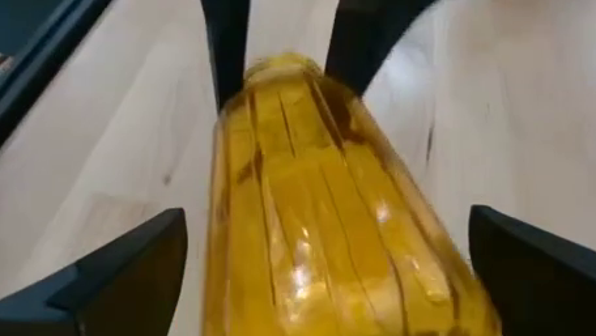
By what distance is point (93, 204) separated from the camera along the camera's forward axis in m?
0.21

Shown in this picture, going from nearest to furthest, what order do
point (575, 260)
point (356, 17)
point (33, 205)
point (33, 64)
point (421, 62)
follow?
point (575, 260)
point (356, 17)
point (33, 205)
point (33, 64)
point (421, 62)

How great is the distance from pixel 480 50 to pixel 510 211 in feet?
0.44

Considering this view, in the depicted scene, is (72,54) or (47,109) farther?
(72,54)

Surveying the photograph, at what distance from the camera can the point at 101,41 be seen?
27.3cm

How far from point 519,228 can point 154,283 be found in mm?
78

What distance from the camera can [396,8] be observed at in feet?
0.48

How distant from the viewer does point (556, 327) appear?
77mm

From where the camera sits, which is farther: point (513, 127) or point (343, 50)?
point (513, 127)

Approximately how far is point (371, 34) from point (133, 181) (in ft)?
0.46

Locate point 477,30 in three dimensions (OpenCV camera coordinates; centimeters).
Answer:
(13.7, -10.5, 32.5)

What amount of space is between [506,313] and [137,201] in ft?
0.57

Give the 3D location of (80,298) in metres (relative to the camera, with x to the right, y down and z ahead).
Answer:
(-0.032, 0.019, 0.061)

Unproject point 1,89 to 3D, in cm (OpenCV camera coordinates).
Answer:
(-17.0, -4.5, 23.6)

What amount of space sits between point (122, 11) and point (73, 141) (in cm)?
11.7

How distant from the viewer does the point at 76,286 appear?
0.07 m

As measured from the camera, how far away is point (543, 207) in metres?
0.24

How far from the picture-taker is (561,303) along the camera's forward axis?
0.248 feet

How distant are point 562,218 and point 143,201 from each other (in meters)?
0.22

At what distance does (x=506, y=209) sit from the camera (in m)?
0.23

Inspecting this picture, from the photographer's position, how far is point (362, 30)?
0.521ft

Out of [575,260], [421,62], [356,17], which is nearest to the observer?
[575,260]

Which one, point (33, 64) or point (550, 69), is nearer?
point (33, 64)
